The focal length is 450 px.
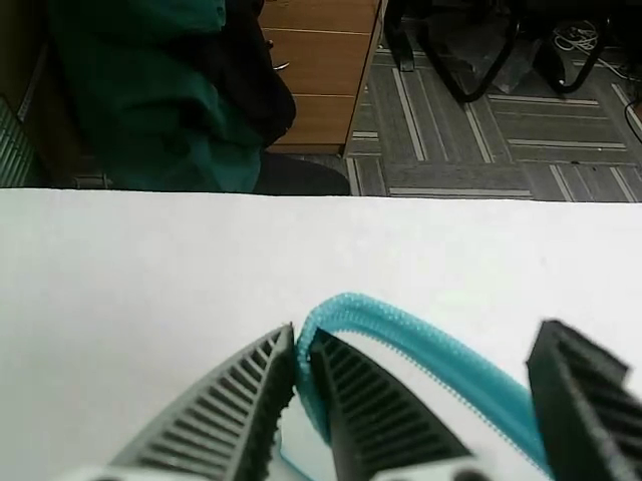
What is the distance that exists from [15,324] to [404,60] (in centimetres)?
168.8

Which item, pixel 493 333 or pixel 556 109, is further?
pixel 556 109

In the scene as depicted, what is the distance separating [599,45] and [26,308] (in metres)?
1.966

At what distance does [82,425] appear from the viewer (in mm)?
264

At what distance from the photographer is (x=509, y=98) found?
1708 mm

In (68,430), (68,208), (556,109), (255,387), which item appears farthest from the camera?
(556,109)

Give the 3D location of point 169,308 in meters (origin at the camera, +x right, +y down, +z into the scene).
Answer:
(-0.101, 0.047, 0.302)

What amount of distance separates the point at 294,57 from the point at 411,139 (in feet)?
1.814

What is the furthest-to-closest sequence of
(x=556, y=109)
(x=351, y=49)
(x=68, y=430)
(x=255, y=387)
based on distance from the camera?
(x=556, y=109)
(x=351, y=49)
(x=68, y=430)
(x=255, y=387)

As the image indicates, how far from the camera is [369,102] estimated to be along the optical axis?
5.254 feet

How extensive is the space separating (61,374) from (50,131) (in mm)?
1063

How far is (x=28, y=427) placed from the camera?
0.849ft

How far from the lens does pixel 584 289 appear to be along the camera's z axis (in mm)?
356

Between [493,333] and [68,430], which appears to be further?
[493,333]

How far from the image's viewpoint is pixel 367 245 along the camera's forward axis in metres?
0.345

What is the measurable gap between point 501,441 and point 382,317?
7.96 inches

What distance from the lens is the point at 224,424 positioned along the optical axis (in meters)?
0.095

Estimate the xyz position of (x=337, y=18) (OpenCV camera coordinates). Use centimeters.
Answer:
(3.9, -52.0, 107.8)

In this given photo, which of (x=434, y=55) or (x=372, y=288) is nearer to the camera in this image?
(x=372, y=288)

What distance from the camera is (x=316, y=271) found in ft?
1.078

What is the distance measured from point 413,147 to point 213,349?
53.08 inches

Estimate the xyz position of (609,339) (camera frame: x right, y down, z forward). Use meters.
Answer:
(0.215, 0.076, 0.340)

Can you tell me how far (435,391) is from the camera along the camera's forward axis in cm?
30.2
